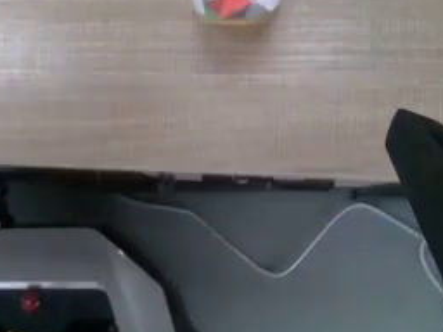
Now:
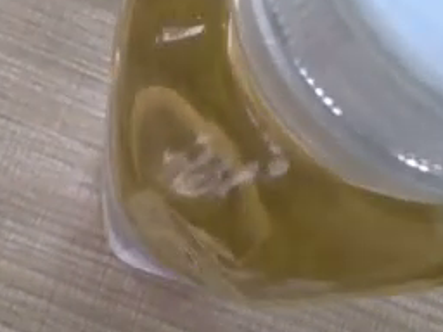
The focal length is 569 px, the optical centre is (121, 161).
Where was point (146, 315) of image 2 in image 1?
[220, 46]
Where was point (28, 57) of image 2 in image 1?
out of view
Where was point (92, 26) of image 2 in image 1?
out of view
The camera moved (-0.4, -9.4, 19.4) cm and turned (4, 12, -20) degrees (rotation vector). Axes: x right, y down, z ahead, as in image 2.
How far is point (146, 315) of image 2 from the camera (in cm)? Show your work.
In image 1: (220, 46)
Lens distortion: small
With the camera's turn undone = (220, 46) rotated by (-4, -12, 20) degrees = (127, 107)
Shift in y = 107 - 315 = -208 px
Pixels from centre = 107 - 161 = -54 px
Depth = (focal length × move down - pixels from centre × move ahead) / shift = (569 × (-9.4) - (-54) × 19.4) / (-208) = (-5348.6 - (-1047.6)) / (-208) = -4301 / (-208) = 20.7 cm
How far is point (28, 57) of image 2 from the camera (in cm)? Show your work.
In image 1: out of view, so can't triangulate
Depth by eye ≈ 21.7 cm
